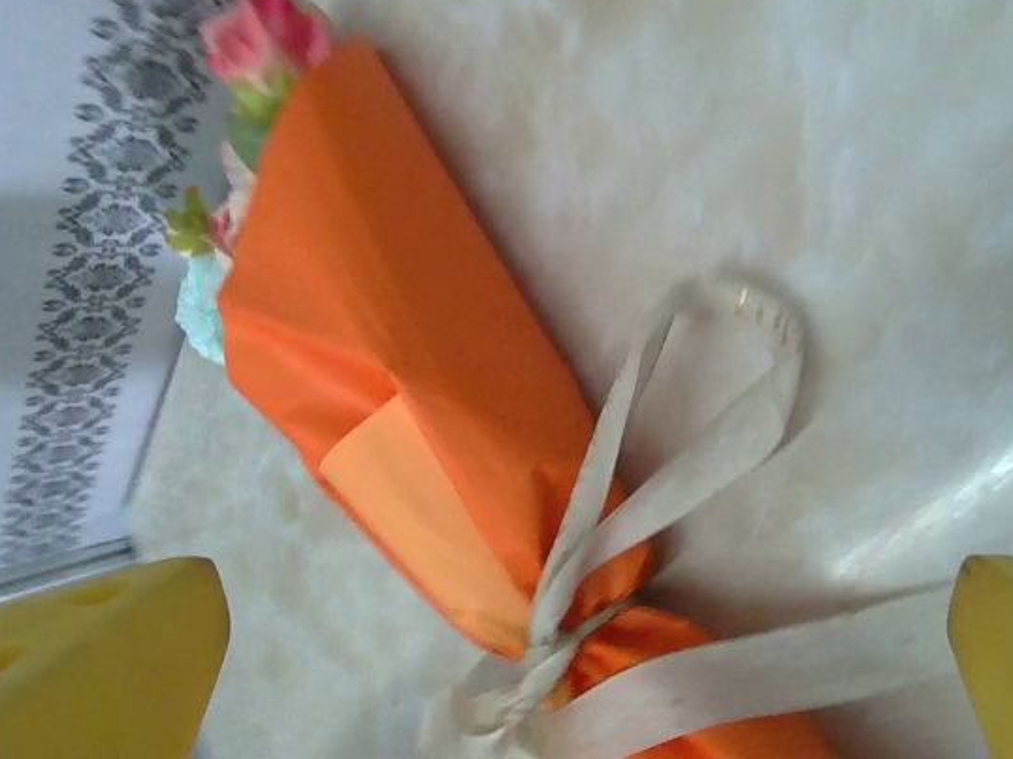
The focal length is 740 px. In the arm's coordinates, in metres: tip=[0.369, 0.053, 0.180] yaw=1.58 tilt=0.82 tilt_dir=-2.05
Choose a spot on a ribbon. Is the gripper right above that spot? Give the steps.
Ribbon: at (733, 447)
Where the gripper would land: (987, 390)
Offset right in the image: about -0.074 m
Offset up in the image: about -0.026 m
Image right, in the arm's axes = (cos(yaw), sin(yaw)) = (cos(1.58), sin(1.58)) = (-0.009, 1.000)
Image up, in the arm's axes = (-sin(yaw), cos(yaw)) = (-1.000, -0.009)
Move = offset right * image right + offset up * image up = -0.074 * (-0.009, 1.000) + (-0.026) * (-1.000, -0.009) = (0.027, -0.074) m
Goal = tip + move = (0.369, 0.053) + (0.027, -0.074) = (0.396, -0.021) m
Length of the move = sqrt(0.027^2 + (-0.074)^2) = 0.079 m
Lined up (within 0.02 m)? 0.079 >= 0.02, so no
